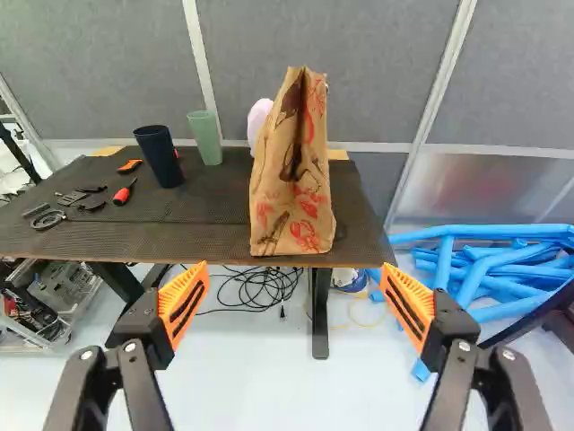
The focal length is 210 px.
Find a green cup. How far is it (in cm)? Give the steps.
Position in the image: (205, 136)
Edges: (200, 111), (211, 165)
Apparent size = √((211 − 200)² + (165 − 111)²) = 55 px
Actual size ≈ 18.3 cm
Distance from the camera = focal length × actual size ÷ apparent size = 210 × 18.3 ÷ 55 = 69.9 cm
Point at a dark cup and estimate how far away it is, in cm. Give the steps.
Position in the image: (159, 157)
Edges: (146, 162), (175, 149)
Apparent size = √((175 − 146)² + (162 − 149)²) = 32 px
Actual size ≈ 8.7 cm
Distance from the camera = focal length × actual size ÷ apparent size = 210 × 8.7 ÷ 32 = 57.1 cm
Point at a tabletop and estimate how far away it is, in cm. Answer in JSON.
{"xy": [108, 229], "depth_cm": 52.5}
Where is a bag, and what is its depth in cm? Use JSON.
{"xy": [291, 180], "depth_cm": 36.7}
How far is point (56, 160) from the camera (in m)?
1.01
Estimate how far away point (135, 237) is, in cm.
50.5
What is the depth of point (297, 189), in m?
0.38
